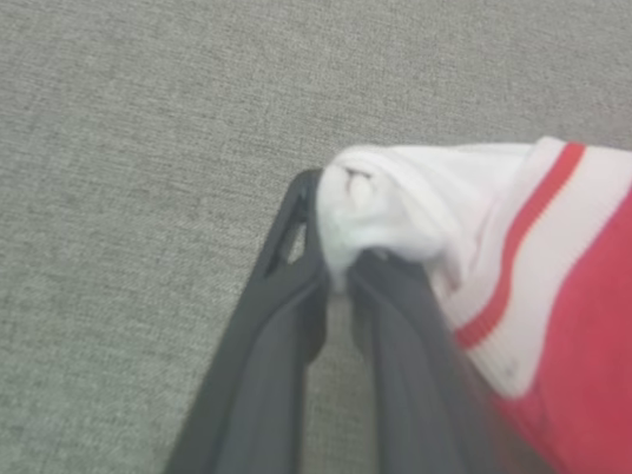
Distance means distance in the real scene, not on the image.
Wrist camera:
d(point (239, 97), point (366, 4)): 3 inches
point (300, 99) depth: 8 inches
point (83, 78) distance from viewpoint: 7 inches
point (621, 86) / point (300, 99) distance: 6 inches
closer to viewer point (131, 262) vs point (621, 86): Point (131, 262)
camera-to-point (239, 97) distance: 8 inches
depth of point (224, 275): 7 inches
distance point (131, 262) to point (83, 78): 3 inches
